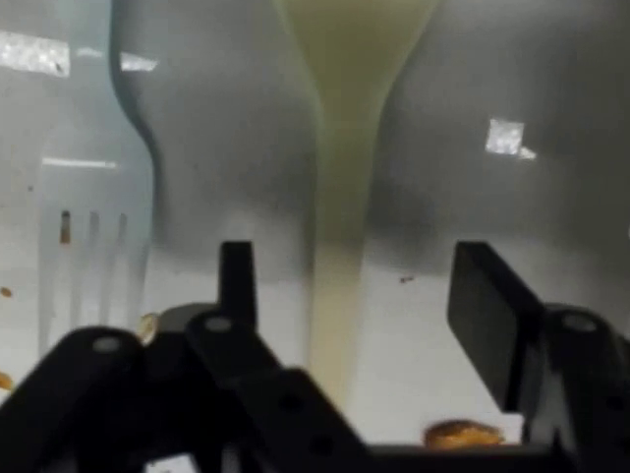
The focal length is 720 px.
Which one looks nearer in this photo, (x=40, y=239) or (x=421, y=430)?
(x=40, y=239)

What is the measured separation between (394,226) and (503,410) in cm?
5.2

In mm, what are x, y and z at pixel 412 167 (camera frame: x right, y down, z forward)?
(22, -16, 175)

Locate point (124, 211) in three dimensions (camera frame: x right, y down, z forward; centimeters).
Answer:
(-4.5, -0.6, 16.7)

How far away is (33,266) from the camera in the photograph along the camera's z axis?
0.567ft

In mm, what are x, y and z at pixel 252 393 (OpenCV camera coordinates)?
(-9, 21, 98)

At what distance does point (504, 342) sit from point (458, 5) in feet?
0.235

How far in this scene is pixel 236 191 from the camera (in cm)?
17.1

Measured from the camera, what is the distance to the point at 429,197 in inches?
7.03

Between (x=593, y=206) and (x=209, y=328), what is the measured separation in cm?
10.8

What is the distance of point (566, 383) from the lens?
0.348ft

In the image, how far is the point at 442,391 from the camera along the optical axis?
0.672ft

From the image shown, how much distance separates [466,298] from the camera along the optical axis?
166mm

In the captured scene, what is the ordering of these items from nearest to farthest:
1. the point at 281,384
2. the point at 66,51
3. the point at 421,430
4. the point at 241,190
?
1. the point at 281,384
2. the point at 66,51
3. the point at 241,190
4. the point at 421,430

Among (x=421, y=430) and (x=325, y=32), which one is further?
(x=421, y=430)

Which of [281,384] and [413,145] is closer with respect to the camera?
[281,384]

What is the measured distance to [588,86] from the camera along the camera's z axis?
0.171 meters

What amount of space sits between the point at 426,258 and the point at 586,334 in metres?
0.061

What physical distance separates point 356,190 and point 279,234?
0.070 ft

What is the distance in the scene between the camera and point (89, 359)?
10.9 centimetres

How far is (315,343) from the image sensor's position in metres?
0.193

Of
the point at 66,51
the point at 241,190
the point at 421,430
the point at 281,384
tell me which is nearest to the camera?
the point at 281,384

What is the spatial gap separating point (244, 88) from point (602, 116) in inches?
3.25
